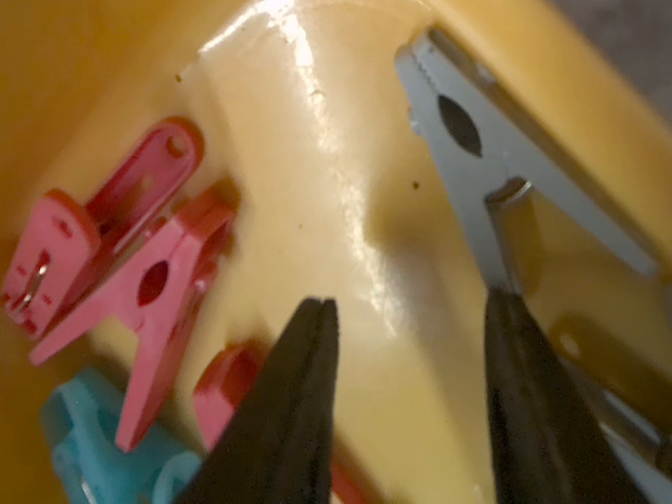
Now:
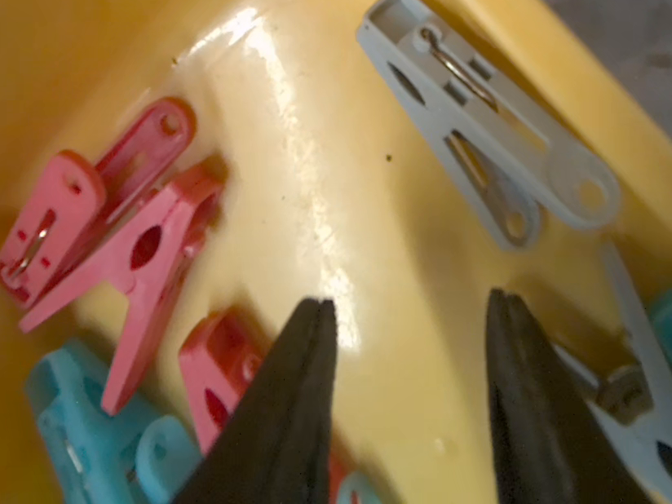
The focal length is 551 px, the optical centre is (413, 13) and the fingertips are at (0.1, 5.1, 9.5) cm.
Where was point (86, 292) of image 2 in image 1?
[94, 326]
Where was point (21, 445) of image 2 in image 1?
[38, 480]
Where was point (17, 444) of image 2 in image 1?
[34, 478]
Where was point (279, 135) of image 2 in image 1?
[293, 158]
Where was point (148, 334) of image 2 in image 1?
[160, 372]
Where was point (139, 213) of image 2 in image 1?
[145, 245]
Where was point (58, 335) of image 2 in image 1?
[71, 365]
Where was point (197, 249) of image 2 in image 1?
[209, 282]
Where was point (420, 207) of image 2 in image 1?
[451, 239]
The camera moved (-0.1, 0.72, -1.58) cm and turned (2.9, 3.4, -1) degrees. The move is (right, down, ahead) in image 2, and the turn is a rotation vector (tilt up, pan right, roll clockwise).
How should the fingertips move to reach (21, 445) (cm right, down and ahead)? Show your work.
In image 1: (38, 480)
Lens distortion: small
Corrected for the turn = (38, 480) rotated by (-2.9, -3.4, 1) degrees = (-41, 546)
Disparity in y = 546 − 445 = 101 px
Pixels from centre = 546 − 13 = 533 px
Depth = (focal length × move down − pixels from centre × move ahead) / disparity = (551 × 0.72 − 533 × (-1.58)) / 101 = (396.72 − (-842.14)) / 101 = 1238.86 / 101 = 12.3 cm
Right of the camera ≈ -8.8 cm
Down from the camera ≈ 9.0 cm
Offset = (right, down, depth) − fingertips = (-8.8, 9.0, 12.3) − (0.1, 5.1, 9.5) = (-8.9, 3.9, 2.8) cm
Would the fingertips close on that exact spot? no
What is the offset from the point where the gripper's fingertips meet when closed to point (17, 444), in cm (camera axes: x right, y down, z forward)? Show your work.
In image 1: (34, 478)
Lens distortion: small
Corrected for the turn = (34, 478) rotated by (-2.9, -3.4, 1) degrees = (-45, 544)
Disparity in y = 544 − 444 = 100 px
Pixels from centre = 544 − 13 = 531 px
Depth = (focal length × move down − pixels from centre × move ahead) / disparity = (551 × 0.72 − 531 × (-1.58)) / 100 = (396.72 − (-838.98)) / 100 = 1235.7 / 100 = 12.4 cm
Right of the camera ≈ -8.9 cm
Down from the camera ≈ 9.1 cm
Offset = (right, down, depth) − fingertips = (-8.9, 9.1, 12.4) − (0.1, 5.1, 9.5) = (-9.0, 4.0, 2.9) cm
Would the fingertips close on that exact spot? no
